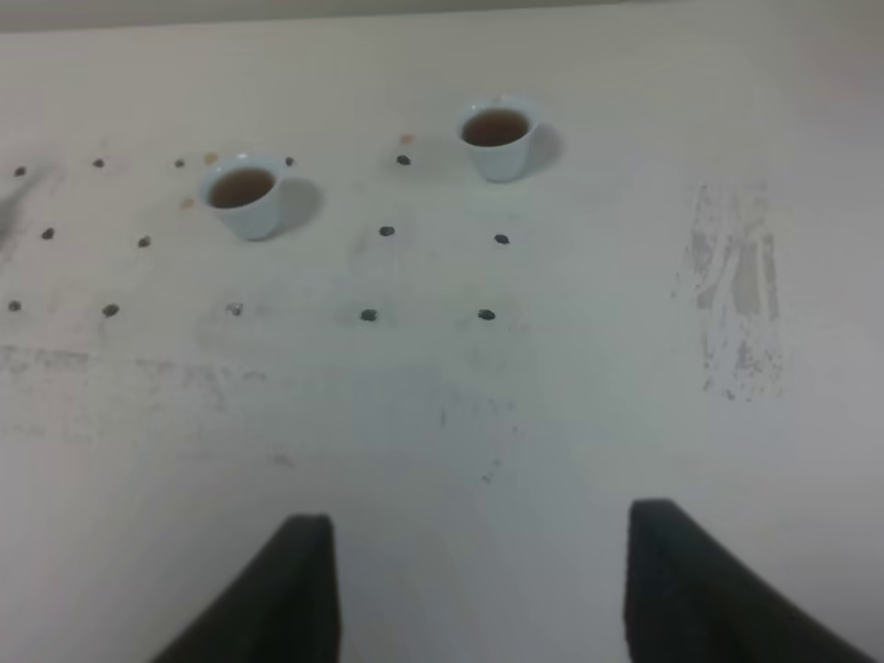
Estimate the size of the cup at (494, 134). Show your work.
True size ≈ 5.4 cm
Edges: (482, 176), (506, 95)
Size in the image = √((506 - 482)² + (176 - 95)²) = 84 px
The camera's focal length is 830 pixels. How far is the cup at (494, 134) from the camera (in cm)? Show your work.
Distance from the camera = focal length × true size / size in the image = 830 × 5.4 / 84 = 53.4 cm
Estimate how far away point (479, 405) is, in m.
0.45
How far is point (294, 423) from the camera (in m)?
0.46
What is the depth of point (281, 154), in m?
0.62
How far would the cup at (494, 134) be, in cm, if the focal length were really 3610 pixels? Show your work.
Distance from the camera = focal length × true size / size in the image = 3610 × 5.4 / 84 = 232.1 cm
